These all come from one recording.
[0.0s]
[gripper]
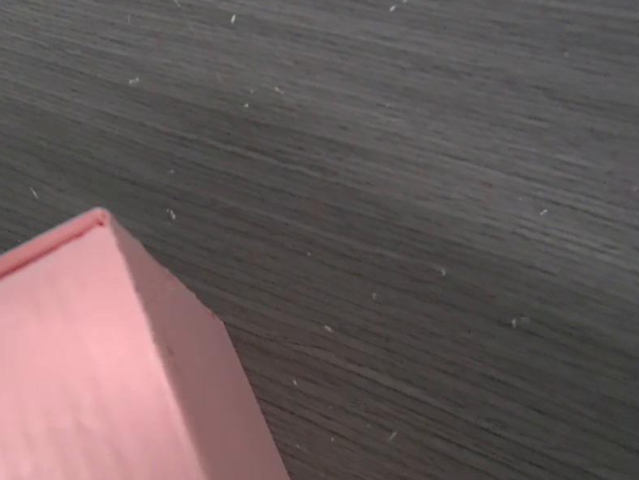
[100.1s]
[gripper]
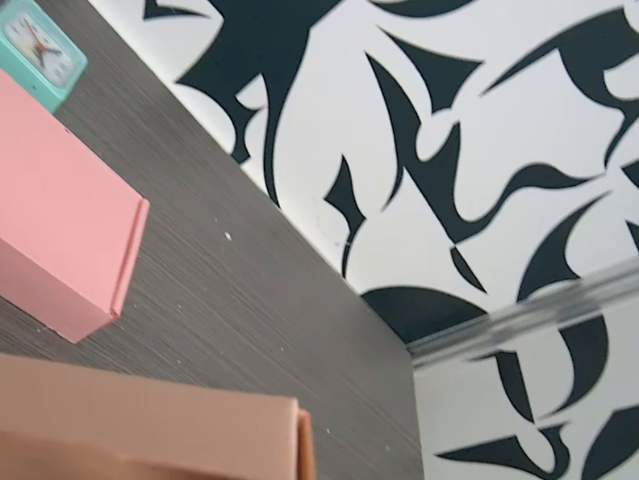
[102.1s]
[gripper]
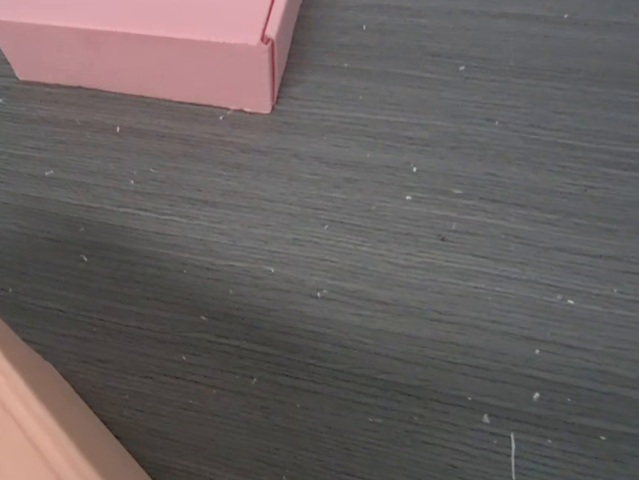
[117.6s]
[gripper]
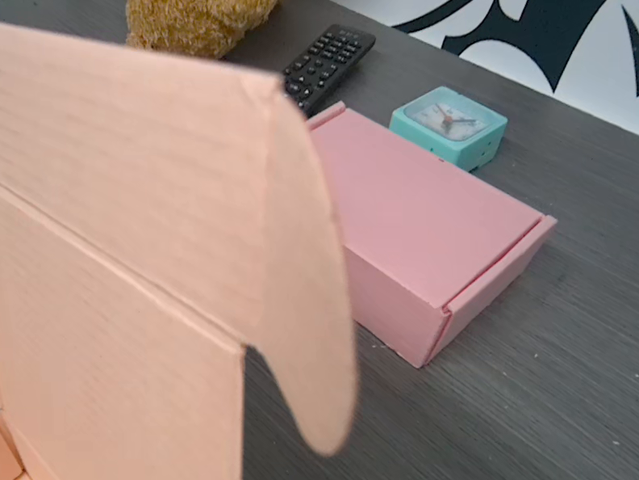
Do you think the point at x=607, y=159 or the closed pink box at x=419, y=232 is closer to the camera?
The closed pink box at x=419, y=232.
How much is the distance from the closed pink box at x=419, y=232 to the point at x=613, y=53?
31.3 centimeters.
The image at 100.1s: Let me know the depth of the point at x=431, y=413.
82.2 centimeters.
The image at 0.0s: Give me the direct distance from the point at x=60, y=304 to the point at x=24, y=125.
15.4 centimeters.
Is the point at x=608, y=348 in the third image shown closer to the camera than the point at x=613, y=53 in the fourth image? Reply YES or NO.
YES.
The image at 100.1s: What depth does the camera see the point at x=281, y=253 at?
61.4 centimeters.
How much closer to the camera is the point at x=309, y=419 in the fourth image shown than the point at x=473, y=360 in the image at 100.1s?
76.5 centimeters.
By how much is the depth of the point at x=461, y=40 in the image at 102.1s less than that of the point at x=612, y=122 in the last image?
24.3 centimeters.
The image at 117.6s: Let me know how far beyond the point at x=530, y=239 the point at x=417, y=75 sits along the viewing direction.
22.1 centimeters.
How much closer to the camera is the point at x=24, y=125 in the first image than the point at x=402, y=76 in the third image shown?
8.6 centimeters.
